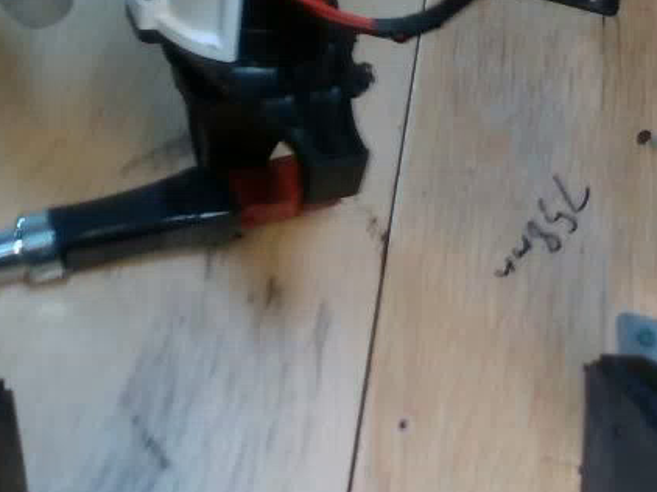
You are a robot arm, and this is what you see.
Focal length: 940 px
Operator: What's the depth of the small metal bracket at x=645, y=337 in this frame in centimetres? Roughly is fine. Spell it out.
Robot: forty centimetres
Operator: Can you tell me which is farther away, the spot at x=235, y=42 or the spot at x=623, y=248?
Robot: the spot at x=623, y=248
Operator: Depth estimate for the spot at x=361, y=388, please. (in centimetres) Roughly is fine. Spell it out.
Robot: thirty-six centimetres
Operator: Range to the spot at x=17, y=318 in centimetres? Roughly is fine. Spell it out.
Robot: thirty-five centimetres
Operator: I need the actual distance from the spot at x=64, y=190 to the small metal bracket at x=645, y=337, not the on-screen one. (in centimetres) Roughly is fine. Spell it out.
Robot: twenty-five centimetres
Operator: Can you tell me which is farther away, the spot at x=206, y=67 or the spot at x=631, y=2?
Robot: the spot at x=631, y=2
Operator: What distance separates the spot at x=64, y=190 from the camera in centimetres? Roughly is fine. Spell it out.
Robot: thirty-eight centimetres
